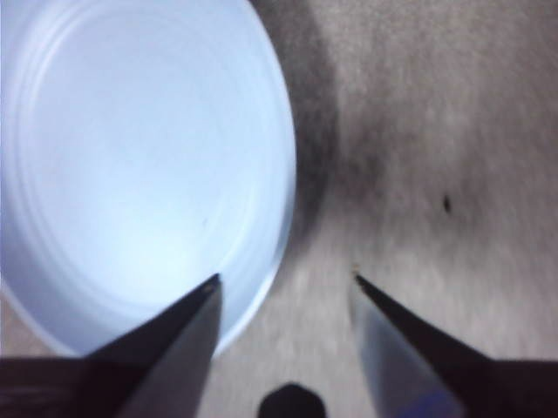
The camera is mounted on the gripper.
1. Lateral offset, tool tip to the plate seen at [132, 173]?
With respect to the gripper tips, the lateral displacement of the plate seen at [132, 173] is 7.3 centimeters left.
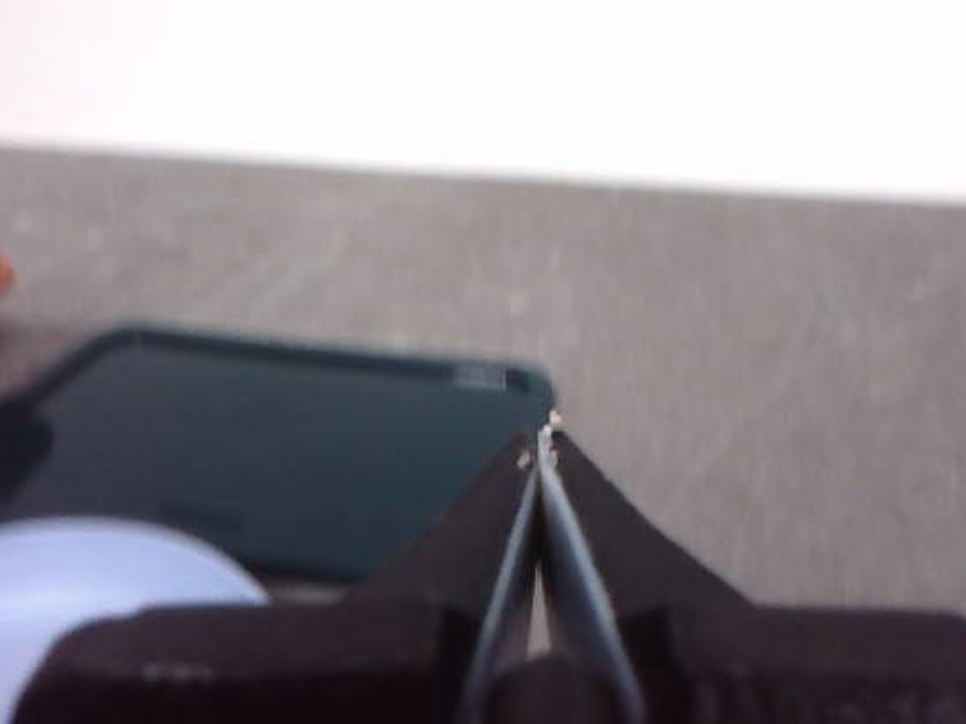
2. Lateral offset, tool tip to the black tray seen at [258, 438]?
With respect to the gripper tips, the lateral displacement of the black tray seen at [258, 438] is 13.3 centimeters left.
